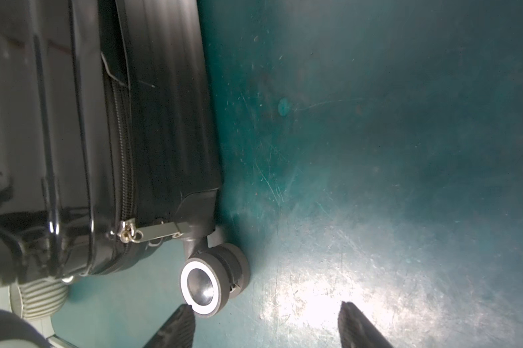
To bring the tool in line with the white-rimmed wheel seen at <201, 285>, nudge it left.
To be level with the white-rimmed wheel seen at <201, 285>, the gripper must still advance ninety-two millimetres.
